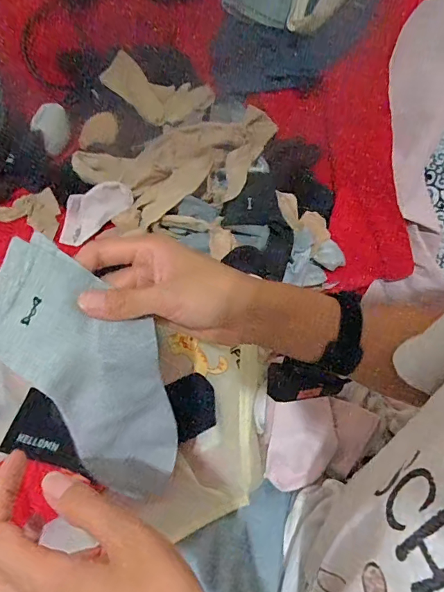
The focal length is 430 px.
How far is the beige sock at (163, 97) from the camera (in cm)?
79.4
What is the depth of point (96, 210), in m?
0.677
